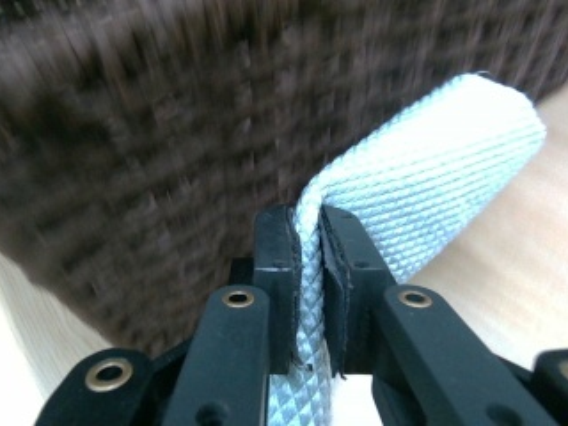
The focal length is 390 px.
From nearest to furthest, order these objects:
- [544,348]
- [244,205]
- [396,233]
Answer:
[244,205]
[396,233]
[544,348]

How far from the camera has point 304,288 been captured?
9.0 centimetres

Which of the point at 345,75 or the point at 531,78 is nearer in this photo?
the point at 345,75

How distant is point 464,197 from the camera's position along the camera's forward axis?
0.439 feet

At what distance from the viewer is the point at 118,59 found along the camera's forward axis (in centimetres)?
6.5

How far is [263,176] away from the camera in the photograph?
0.346ft

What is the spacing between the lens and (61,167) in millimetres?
70

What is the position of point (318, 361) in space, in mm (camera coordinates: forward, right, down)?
(87, 8, 34)

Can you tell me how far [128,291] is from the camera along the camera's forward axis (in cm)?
10.5

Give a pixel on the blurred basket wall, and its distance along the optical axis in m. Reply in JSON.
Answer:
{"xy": [114, 134], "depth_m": 0.073}

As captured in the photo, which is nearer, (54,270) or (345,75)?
(54,270)

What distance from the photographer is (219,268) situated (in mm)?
112

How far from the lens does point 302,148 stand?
11.5cm

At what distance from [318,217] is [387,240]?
1.43 inches

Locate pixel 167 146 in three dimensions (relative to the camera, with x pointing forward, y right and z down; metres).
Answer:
(0.083, -0.025, -0.014)

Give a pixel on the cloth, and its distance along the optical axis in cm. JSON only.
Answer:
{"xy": [426, 167], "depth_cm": 11.5}

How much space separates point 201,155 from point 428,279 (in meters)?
0.116

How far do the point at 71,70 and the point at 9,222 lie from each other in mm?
32

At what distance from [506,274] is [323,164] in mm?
105
